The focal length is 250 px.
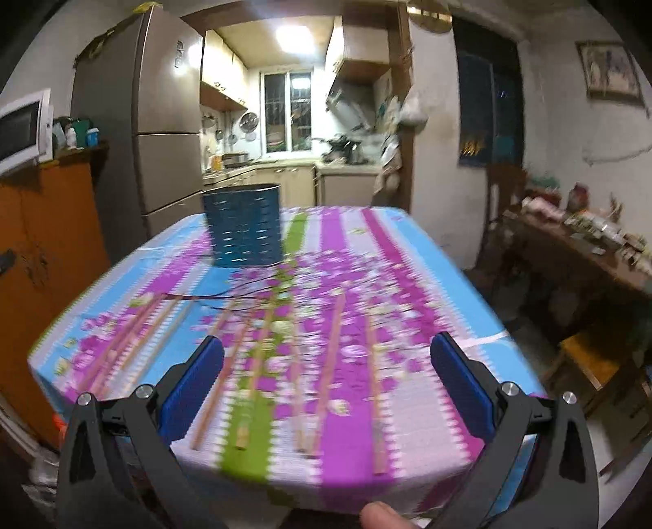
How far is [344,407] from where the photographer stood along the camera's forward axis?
0.20 m

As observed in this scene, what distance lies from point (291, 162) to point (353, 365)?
3168mm

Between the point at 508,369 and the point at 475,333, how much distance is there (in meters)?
0.07

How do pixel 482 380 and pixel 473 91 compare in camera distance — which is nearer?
pixel 482 380

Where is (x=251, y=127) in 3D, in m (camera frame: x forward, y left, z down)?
(3.085, 1.103, -2.044)

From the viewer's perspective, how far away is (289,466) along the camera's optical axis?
149 millimetres

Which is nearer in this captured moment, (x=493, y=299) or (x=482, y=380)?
(x=482, y=380)

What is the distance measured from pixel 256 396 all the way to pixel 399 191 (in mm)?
1678

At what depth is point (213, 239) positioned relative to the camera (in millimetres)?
430

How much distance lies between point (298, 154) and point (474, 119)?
2.63 meters

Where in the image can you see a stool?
[591, 362]

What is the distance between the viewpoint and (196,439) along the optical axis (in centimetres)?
15.8

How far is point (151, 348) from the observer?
253mm

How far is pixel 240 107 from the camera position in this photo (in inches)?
107.16

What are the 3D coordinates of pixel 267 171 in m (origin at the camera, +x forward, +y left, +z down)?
(3.036, 0.796, -1.280)

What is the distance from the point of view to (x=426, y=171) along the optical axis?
148.5cm

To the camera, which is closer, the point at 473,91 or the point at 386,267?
the point at 386,267

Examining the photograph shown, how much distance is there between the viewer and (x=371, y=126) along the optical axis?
84.24 inches

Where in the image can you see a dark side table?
(583, 261)

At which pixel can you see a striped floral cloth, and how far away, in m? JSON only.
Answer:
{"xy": [404, 261], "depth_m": 0.463}

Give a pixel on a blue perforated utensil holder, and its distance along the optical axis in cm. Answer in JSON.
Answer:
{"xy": [243, 225], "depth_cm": 41.2}
